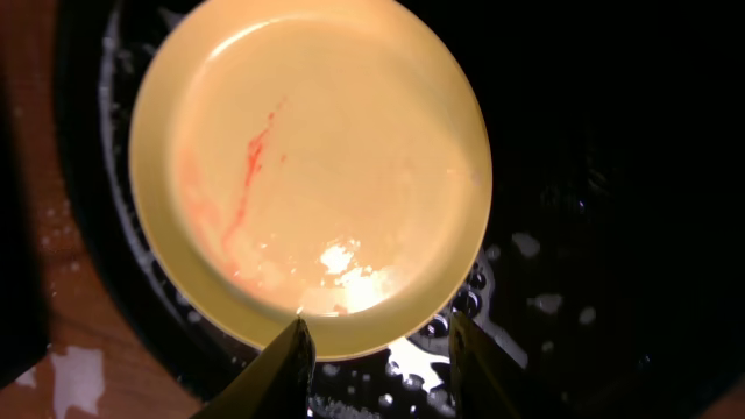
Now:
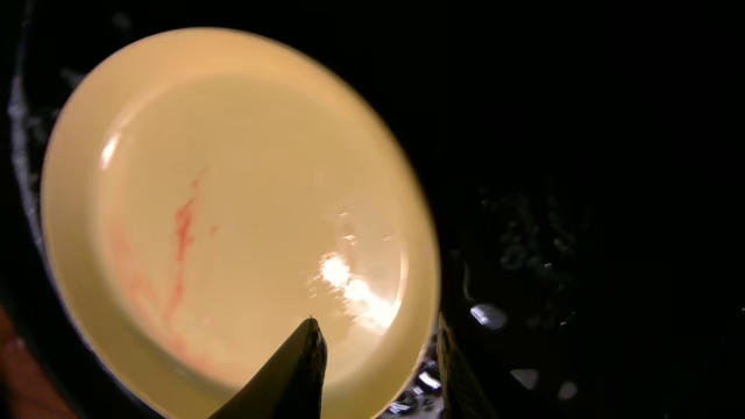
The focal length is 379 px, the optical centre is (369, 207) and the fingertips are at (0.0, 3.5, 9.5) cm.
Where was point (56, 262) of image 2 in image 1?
[134, 180]
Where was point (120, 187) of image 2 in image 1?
[199, 116]
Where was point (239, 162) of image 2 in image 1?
[315, 99]
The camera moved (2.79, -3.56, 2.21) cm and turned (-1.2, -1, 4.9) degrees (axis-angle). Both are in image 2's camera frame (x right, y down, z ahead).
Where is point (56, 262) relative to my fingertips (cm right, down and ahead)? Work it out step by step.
In image 1: (134, 180)
Lens distortion: small
With the camera's turn undone = (134, 180) rotated by (1.2, 1, -4.9) degrees = (141, 192)
Shift in x = 141 - 56 = 85 px
Pixels from centre = 141 - 369 = -228 px
Depth = (focal length * move right - pixels from centre * move ahead) / shift = (379 * 2.79 - (-228) * 2.21) / 85 = (1057.41 - (-503.88)) / 85 = 1561.29 / 85 = 18.4 cm
Right of the camera ≈ -15.4 cm
Down from the camera ≈ 2.7 cm
Offset = (right, down, depth) - fingertips = (-15.4, 2.7, 18.4) - (0.0, 3.5, 9.5) = (-15.4, -0.8, 8.9) cm
Between the fingers? no
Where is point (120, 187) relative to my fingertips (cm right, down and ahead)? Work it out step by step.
In image 1: (199, 116)
Lens distortion: small
With the camera's turn undone = (199, 116) rotated by (1.2, 1, -4.9) degrees = (199, 123)
Shift in x = 199 - 120 = 79 px
Pixels from centre = 199 - 369 = -170 px
Depth = (focal length * move right - pixels from centre * move ahead) / shift = (379 * 2.79 - (-170) * 2.21) / 79 = (1057.41 - (-375.7)) / 79 = 1433.11 / 79 = 18.1 cm
Right of the camera = (x - centre x) * depth / focal length = (120 - 369) * 18.1 / 379 = -11.9 cm
Down from the camera = (y - centre y) * depth / focal length = (187 - 207) * 18.1 / 379 = -1.0 cm
Offset = (right, down, depth) - fingertips = (-11.9, -1.0, 18.1) - (0.0, 3.5, 9.5) = (-11.9, -4.5, 8.6) cm
Between the fingers? no
